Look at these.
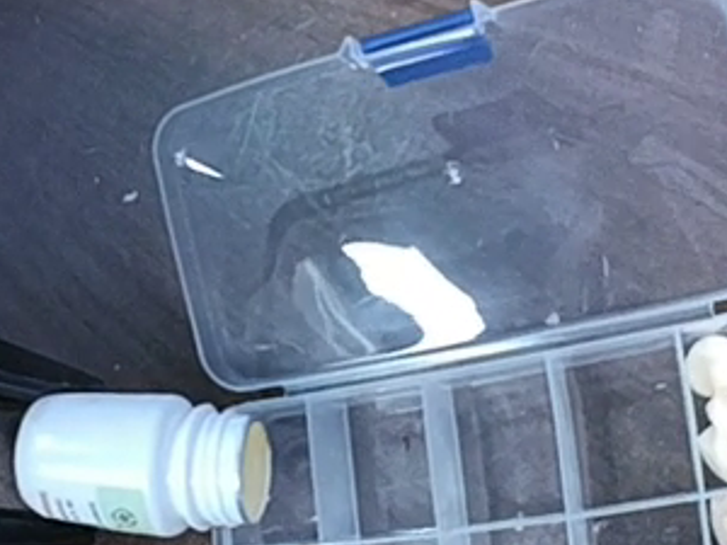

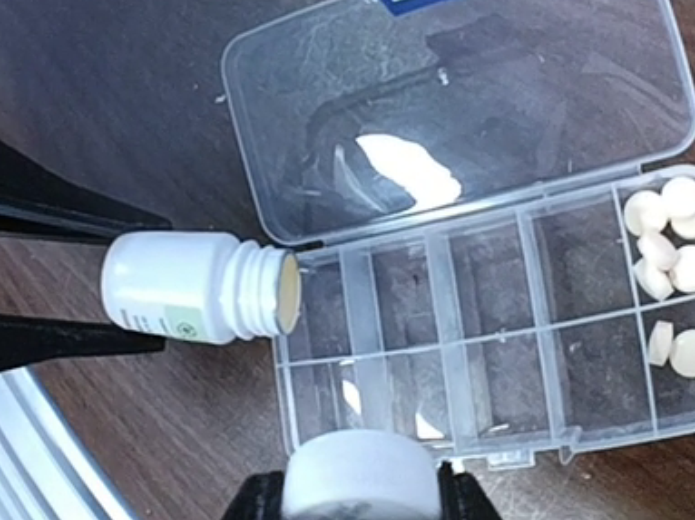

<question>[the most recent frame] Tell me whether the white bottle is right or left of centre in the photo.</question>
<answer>left</answer>
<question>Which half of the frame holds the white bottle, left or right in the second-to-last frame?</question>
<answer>left</answer>
